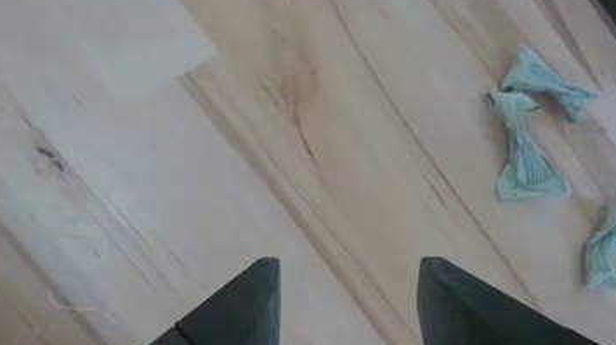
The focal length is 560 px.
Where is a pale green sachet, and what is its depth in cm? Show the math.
Location: (531, 179)
Edges: (524, 95), (534, 197)
Span in the image = sqrt((534 - 524)^2 + (197 - 95)^2) = 102 px
Real span ≈ 4.8 cm
Depth = focal length * real span / span in the image = 560 * 4.8 / 102 = 26.4 cm
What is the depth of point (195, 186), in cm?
19.9
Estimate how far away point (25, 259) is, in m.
0.17
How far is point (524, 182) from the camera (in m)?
0.26
